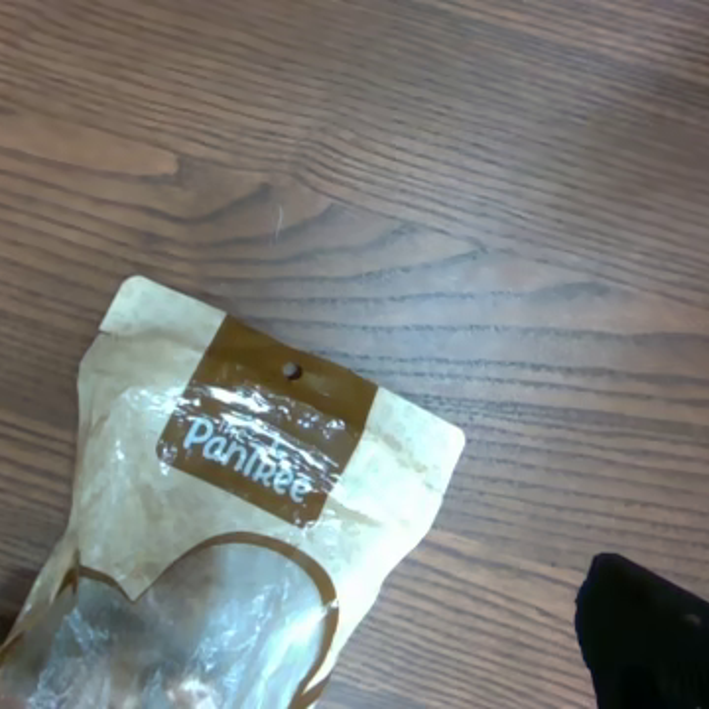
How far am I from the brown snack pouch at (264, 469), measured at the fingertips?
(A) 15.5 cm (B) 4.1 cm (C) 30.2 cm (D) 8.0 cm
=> A
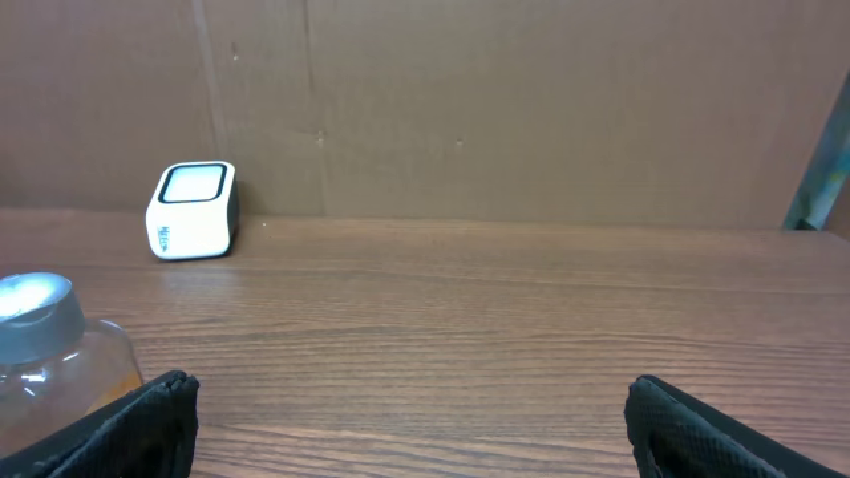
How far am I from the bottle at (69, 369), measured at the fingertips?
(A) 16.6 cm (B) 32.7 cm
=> A
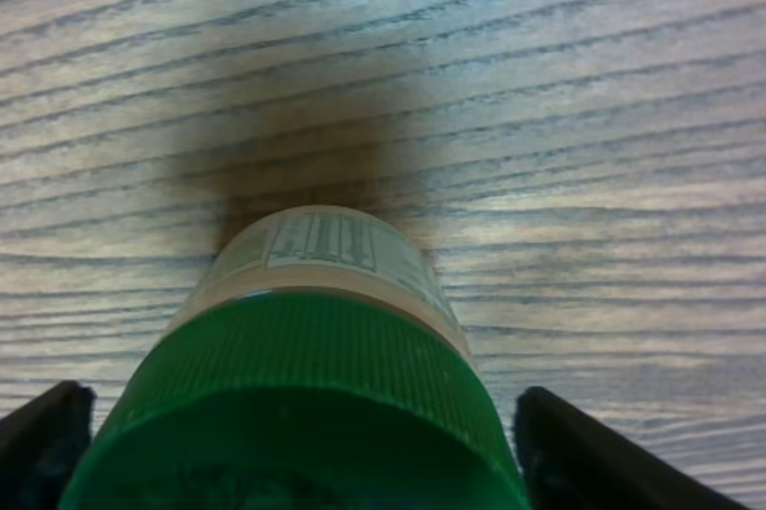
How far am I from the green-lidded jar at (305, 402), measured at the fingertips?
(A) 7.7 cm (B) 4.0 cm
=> B
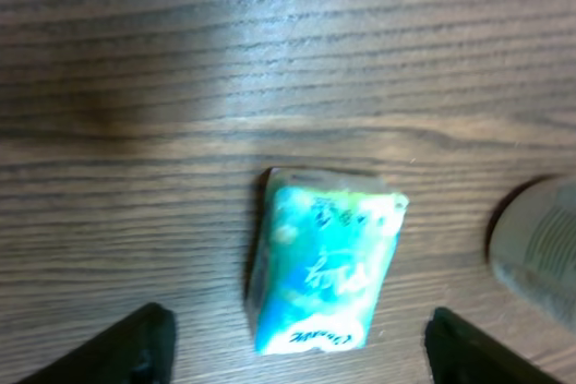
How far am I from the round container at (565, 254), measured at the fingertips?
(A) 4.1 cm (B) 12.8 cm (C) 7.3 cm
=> B
